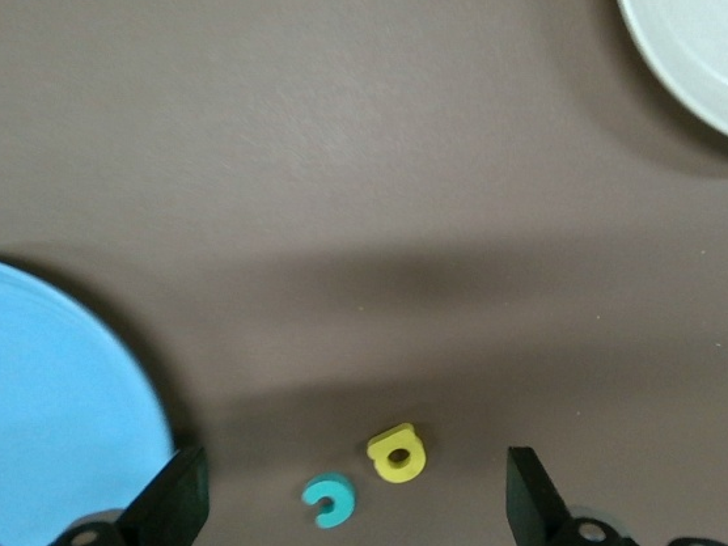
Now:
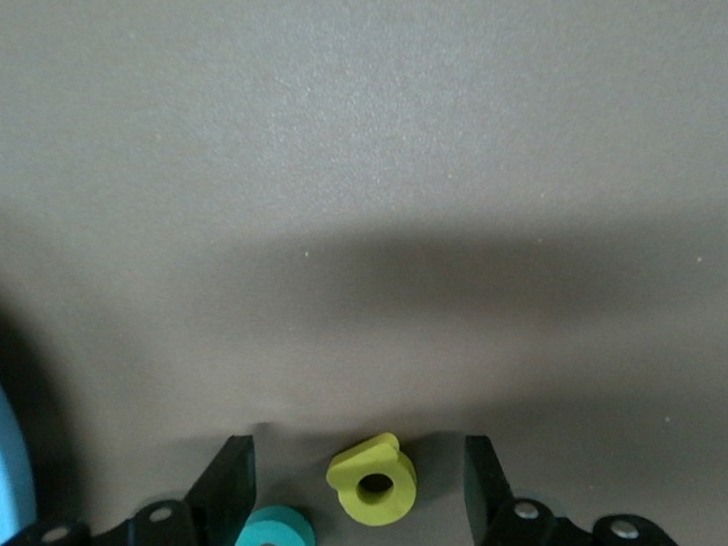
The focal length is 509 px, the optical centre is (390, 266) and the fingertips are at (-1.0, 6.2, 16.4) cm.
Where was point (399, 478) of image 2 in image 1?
[415, 451]
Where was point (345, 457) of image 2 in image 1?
[379, 439]
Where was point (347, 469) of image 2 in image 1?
[381, 446]
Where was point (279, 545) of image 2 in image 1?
[333, 497]
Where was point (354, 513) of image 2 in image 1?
[384, 475]
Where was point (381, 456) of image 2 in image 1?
[403, 437]
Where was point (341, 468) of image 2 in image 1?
[376, 445]
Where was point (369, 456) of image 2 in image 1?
[395, 438]
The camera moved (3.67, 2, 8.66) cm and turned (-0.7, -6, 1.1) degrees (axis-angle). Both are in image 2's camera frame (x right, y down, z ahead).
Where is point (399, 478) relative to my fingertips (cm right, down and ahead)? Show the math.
Same point in image 1: (415, 451)
Lens distortion: small
Corrected for the turn = (415, 451) rotated by (0.7, 6, -1.1) degrees = (472, 445)
Shift in x = 472 - 399 = 73 px
Pixels from centre = 472 - 390 = 82 px
Depth = (focal length * move right - pixels from centre * move ahead) / shift = (509 * 3.67 - 82 * 8.66) / 73 = (1868.03 - 710.12) / 73 = 1157.91 / 73 = 15.9 cm
Right of the camera = (x - centre x) * depth / focal length = (399 - 390) * 15.9 / 509 = 0.3 cm
Down from the camera = (y - centre y) * depth / focal length = (478 - 266) * 15.9 / 509 = 6.6 cm
Offset = (right, down, depth) - fingertips = (0.3, 6.6, 15.9) - (-1.0, 6.2, 16.4) = (1.3, 0.4, -0.5) cm
Between the fingers? yes
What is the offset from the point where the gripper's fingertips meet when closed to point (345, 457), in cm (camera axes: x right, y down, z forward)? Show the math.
Same point in image 1: (379, 439)
Lens distortion: small
Corrected for the turn = (379, 439) rotated by (0.7, 6, -1.1) degrees = (436, 432)
Shift in x = 436 - 345 = 91 px
Pixels from centre = 436 - 390 = 46 px
Depth = (focal length * move right - pixels from centre * move ahead) / shift = (509 * 3.67 - 46 * 8.66) / 91 = (1868.03 - 398.36) / 91 = 1469.67 / 91 = 16.2 cm
Right of the camera = (x - centre x) * depth / focal length = (345 - 390) * 16.2 / 509 = -1.4 cm
Down from the camera = (y - centre y) * depth / focal length = (457 - 266) * 16.2 / 509 = 6.1 cm
Offset = (right, down, depth) - fingertips = (-1.4, 6.1, 16.2) - (-1.0, 6.2, 16.4) = (-0.4, -0.1, -0.2) cm
Between the fingers? yes
